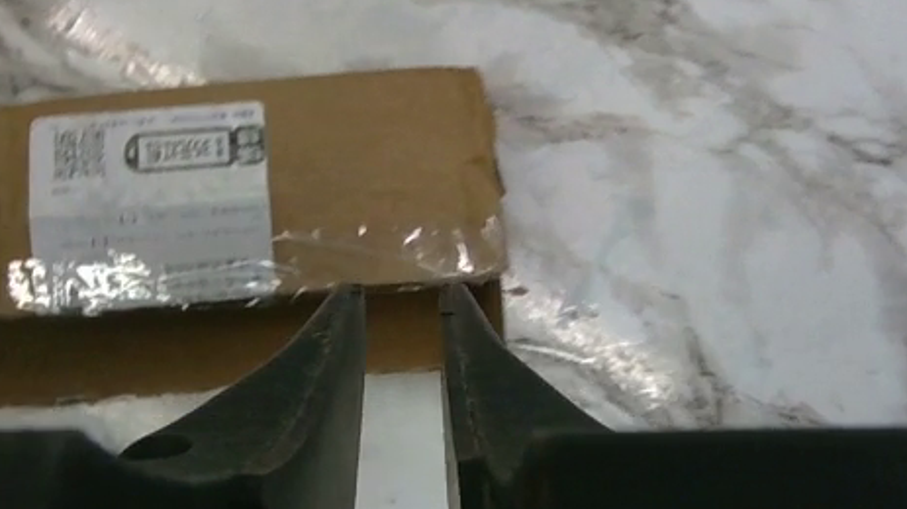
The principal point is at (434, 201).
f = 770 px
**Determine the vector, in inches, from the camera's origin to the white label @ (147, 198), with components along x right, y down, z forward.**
[-3.6, 0.0, 9.7]

